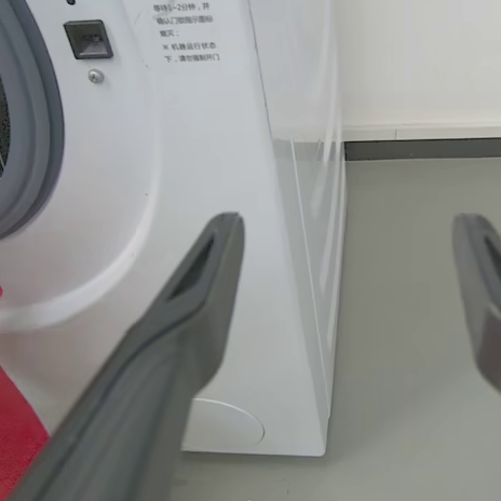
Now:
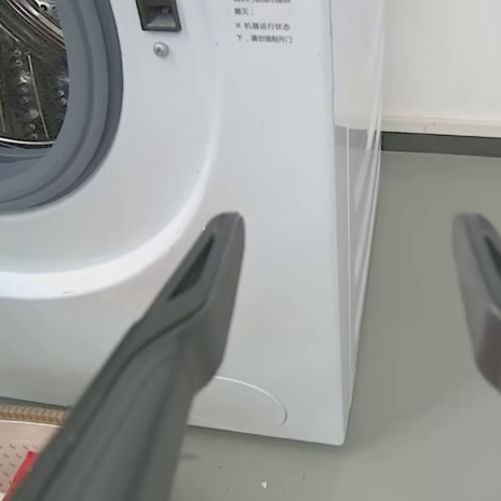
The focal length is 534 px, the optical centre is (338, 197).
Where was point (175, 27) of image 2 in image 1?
[107, 54]
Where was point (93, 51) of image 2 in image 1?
[29, 83]
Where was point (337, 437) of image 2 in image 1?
[318, 449]
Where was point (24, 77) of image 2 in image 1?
out of view
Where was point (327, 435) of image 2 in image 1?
[308, 447]
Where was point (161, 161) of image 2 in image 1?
[109, 186]
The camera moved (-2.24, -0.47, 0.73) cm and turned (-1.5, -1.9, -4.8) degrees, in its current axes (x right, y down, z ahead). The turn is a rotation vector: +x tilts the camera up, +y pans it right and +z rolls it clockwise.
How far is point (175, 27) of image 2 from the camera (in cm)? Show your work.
Same point in image 1: (107, 54)
Lens distortion: small
With the camera's turn undone = (107, 54) rotated by (1.5, 1.9, 4.8) degrees = (139, 23)
Shift in x = 139 - 175 = -36 px
Pixels from centre = 139 - 338 = -199 px
Depth = (focal length * move right - pixels from centre * move ahead) / shift = (534 * (-2.24) - (-199) * 0.73) / (-36) = (-1196.16 - (-145.27)) / (-36) = -1050.89 / (-36) = 29.2 cm
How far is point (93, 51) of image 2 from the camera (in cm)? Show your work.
Same point in image 1: (29, 83)
Lens distortion: small
With the camera's turn undone = (29, 83) rotated by (1.5, 1.9, 4.8) degrees = (61, 46)
Shift in x = 61 - 93 = -32 px
Pixels from centre = 61 - 338 = -277 px
Depth = (focal length * move right - pixels from centre * move ahead) / shift = (534 * (-2.24) - (-277) * 0.73) / (-32) = (-1196.16 - (-202.21)) / (-32) = -993.95 / (-32) = 31.1 cm
